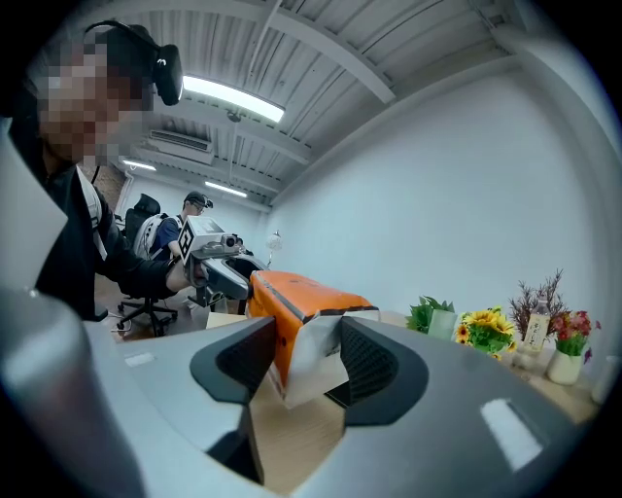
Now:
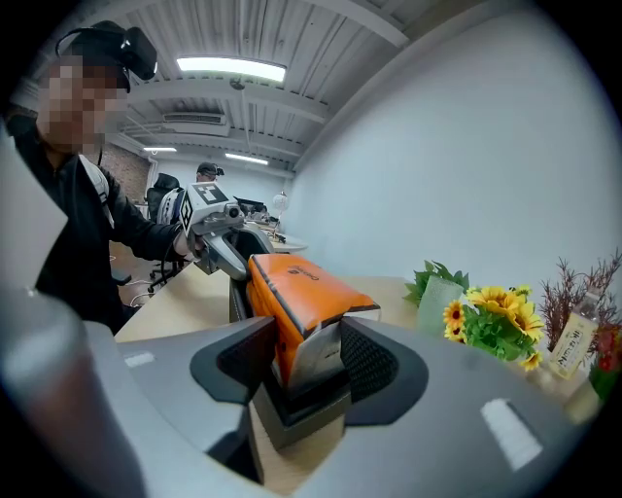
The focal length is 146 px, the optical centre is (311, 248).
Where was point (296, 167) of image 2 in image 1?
[274, 202]
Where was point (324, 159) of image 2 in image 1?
[304, 198]
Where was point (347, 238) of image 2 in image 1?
[332, 276]
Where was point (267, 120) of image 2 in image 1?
[252, 154]
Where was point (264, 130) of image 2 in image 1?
[247, 164]
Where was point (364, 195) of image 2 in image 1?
[348, 236]
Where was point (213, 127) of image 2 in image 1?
[197, 153]
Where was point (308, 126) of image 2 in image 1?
[290, 166]
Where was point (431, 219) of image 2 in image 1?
[412, 258]
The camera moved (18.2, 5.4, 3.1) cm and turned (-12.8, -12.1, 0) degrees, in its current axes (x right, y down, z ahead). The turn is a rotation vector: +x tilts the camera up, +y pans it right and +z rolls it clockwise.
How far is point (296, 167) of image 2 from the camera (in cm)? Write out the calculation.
In image 1: (274, 202)
Lens distortion: small
Corrected for the turn = (274, 202) rotated by (12.8, 12.1, 0) degrees = (304, 165)
Disparity in x = 304 - 296 = 8 px, too small to triangulate
Depth: about 406.1 cm
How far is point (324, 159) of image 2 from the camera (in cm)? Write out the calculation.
In image 1: (304, 198)
Lens distortion: too large to triangulate
Depth: about 227.9 cm
